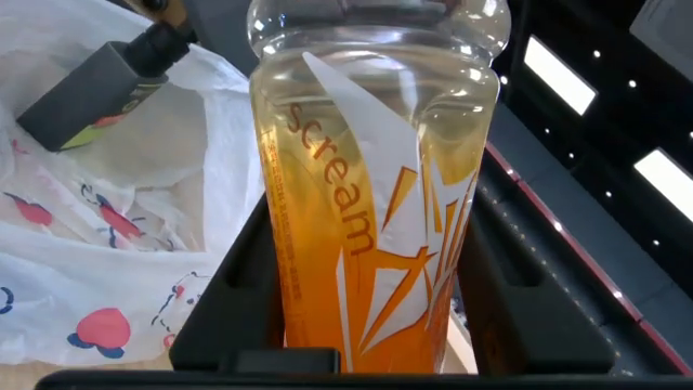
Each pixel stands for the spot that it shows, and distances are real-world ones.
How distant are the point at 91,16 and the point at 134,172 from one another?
12.3cm

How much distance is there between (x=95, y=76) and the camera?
24.4 centimetres

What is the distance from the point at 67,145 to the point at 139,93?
0.213 feet

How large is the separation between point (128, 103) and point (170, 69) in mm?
41

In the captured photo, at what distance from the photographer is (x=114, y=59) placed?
0.792 feet

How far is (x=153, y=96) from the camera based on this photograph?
0.944 ft

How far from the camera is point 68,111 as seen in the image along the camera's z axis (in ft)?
0.819

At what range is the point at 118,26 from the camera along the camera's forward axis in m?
0.264

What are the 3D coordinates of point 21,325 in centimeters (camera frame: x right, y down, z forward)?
(-13.7, 5.4, 14.9)

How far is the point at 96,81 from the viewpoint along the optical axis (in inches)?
9.67

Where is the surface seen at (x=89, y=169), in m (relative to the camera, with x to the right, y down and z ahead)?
(-0.200, -0.021, 0.273)

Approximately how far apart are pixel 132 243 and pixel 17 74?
0.144 metres

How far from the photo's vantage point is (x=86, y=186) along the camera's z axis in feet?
0.854

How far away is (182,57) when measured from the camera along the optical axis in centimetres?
26.4

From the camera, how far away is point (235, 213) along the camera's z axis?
30.5 centimetres

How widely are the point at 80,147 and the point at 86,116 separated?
4.2 cm

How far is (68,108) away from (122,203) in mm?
77

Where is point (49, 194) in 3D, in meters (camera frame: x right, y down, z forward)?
(-0.196, -0.001, 0.232)
